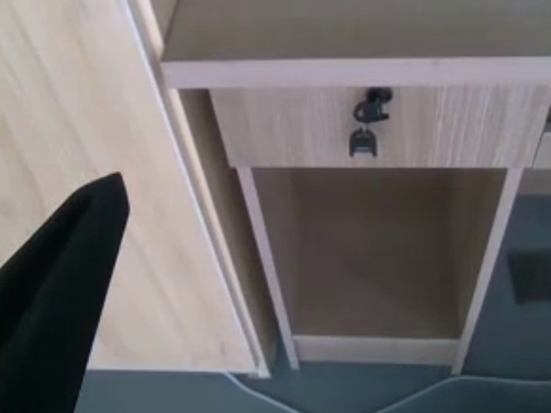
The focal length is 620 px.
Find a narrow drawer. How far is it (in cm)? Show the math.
Location: (465, 127)
Edge pixels: (222, 130), (542, 126)
Size in pixels = √((542 - 222)² + (130 - 126)²) = 320 px
Real size ≈ 29.4 cm
Distance = focal length · real size / size in pixels = 620 · 29.4 / 320 = 57.0 cm
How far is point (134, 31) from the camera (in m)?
0.463
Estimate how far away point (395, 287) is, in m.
1.024
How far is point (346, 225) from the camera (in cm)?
110.3
